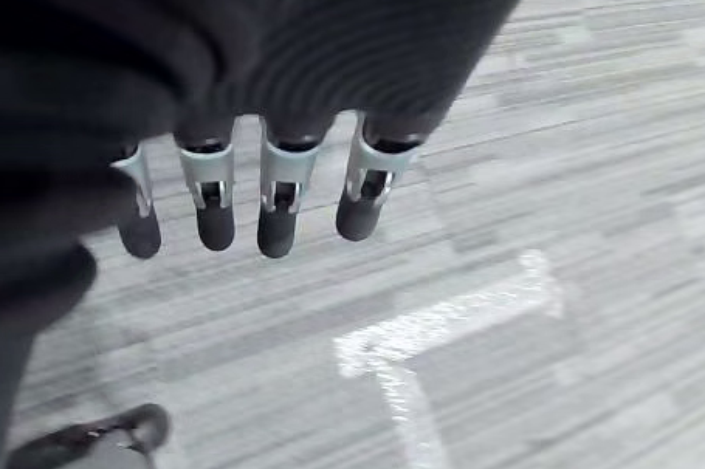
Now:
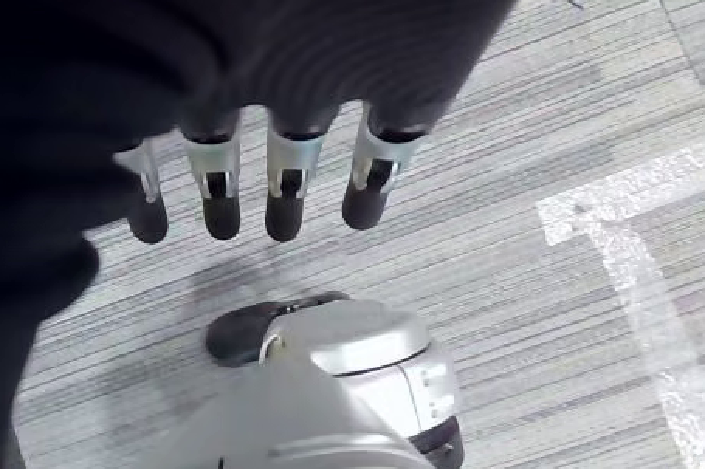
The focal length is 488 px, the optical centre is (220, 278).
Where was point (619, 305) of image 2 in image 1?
[397, 435]
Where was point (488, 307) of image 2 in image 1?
[294, 437]
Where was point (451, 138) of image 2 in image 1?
[269, 276]
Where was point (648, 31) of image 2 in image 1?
[420, 206]
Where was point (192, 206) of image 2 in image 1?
hidden
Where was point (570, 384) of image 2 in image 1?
out of view
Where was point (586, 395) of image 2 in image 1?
out of view
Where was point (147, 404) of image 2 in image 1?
out of view
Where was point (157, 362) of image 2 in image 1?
out of view
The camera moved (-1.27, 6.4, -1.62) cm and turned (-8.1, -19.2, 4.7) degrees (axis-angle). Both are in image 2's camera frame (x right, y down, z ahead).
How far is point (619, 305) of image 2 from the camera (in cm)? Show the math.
In image 1: (397, 435)
Lens distortion: small
Corrected for the turn = (397, 435) rotated by (8.1, 19.2, -4.7) degrees = (618, 361)
Shift in y = 361 - 305 = 56 px
Pixels from centre = 361 - 278 = 83 px
Depth = (focal length * move down - pixels from centre * move ahead) / shift = (488 * 6.4 - 83 * (-1.62)) / 56 = (3123.2 - (-134.46)) / 56 = 3257.66 / 56 = 58.2 cm
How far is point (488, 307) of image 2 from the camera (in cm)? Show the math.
In image 1: (294, 437)
Lens distortion: small
Corrected for the turn = (294, 437) rotated by (8.1, 19.2, -4.7) degrees = (483, 363)
Shift in y = 363 - 307 = 56 px
Pixels from centre = 363 - 278 = 85 px
Depth = (focal length * move down - pixels from centre * move ahead) / shift = (488 * 6.4 - 85 * (-1.62)) / 56 = (3123.2 - (-137.7)) / 56 = 3260.9 / 56 = 58.2 cm
